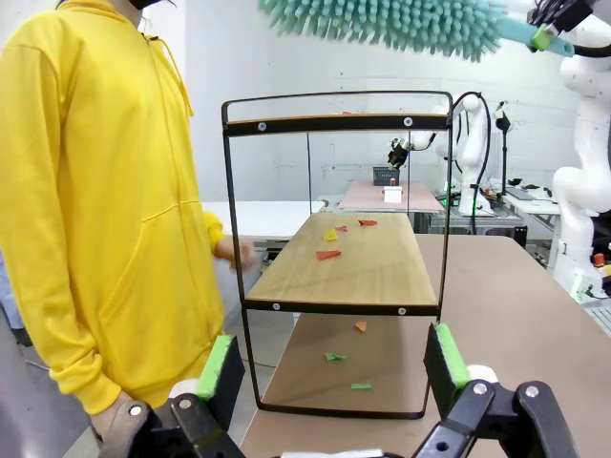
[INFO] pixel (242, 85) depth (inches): 102.5
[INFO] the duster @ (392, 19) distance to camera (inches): 11.8
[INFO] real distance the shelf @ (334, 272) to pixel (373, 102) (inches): 128.3
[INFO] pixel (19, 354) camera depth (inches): 53.4
